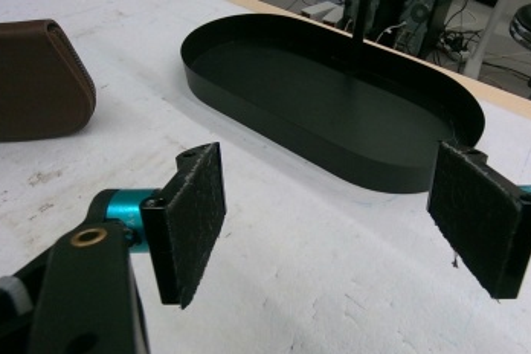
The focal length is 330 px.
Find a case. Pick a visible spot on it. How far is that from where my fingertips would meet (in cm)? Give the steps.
Where the fingertips would meet: at (326, 202), depth ≈ 11.2 cm
Case: at (31, 80), depth ≈ 23.8 cm
Ahead = object depth - fingertip depth = 23.8 - 11.2 = 12.6 cm
Right of the fingertips ≈ -20.3 cm
Down from the fingertips ≈ -8.1 cm
Distance = √(ahead² + right² + down²) = √(12.6² + (-20.3)² + (-8.1)²) = 25.2 cm
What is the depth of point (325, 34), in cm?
36.2
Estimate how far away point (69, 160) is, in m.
0.254
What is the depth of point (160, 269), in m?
0.076
